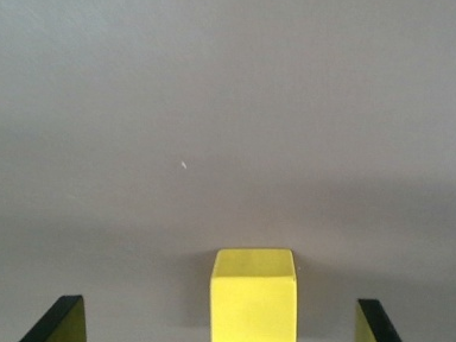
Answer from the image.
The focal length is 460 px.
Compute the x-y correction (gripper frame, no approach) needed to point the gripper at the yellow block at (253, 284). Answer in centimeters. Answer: 1.1 centimeters right and 3.3 centimeters down
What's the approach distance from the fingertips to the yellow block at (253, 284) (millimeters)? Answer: 97 millimeters
